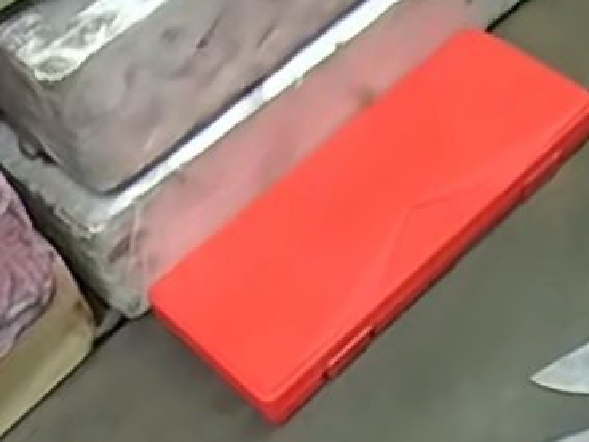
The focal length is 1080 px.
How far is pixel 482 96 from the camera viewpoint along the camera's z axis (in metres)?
0.61

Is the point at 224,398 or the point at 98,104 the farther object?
the point at 224,398

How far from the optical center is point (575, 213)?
578 millimetres

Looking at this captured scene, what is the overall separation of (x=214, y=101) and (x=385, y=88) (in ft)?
0.42

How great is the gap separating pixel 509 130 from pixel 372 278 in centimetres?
12.0

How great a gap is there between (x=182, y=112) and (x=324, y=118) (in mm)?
104

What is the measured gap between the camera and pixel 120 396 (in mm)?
552

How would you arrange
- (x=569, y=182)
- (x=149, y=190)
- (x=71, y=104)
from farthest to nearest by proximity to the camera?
(x=569, y=182) → (x=149, y=190) → (x=71, y=104)

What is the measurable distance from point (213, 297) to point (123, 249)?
0.06 metres

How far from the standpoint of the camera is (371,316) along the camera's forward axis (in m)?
0.55

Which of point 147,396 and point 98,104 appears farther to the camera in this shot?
point 147,396

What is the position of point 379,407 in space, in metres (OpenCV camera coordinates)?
(0.042, 0.092, 0.532)

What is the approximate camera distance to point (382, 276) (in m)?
0.56

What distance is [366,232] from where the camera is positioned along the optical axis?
573mm

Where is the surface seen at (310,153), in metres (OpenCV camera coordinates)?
(0.009, -0.037, 0.595)

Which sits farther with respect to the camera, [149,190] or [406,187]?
[406,187]

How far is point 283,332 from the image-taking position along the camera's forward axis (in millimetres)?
543

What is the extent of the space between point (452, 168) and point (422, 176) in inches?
0.72

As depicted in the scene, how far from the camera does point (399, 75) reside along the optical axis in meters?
0.61

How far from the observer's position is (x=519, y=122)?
59.7 cm

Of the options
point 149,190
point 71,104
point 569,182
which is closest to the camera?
point 71,104

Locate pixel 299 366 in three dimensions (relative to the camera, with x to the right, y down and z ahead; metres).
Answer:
(0.003, 0.071, 0.529)

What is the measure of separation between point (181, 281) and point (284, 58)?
127 millimetres
